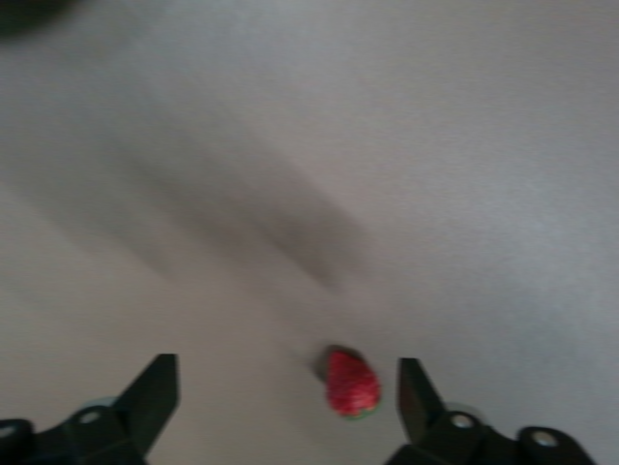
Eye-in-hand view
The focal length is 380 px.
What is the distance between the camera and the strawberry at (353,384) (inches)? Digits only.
8.2
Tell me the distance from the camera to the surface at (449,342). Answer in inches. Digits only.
8.6
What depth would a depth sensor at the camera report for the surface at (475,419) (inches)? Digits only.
4.1
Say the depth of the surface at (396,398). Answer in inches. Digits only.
9.1
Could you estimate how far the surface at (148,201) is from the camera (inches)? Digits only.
8.4
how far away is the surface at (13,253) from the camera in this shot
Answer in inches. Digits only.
9.1
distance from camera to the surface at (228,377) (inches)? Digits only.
9.5
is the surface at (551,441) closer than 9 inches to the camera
Yes
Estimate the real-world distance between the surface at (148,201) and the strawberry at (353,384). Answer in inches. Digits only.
6.1
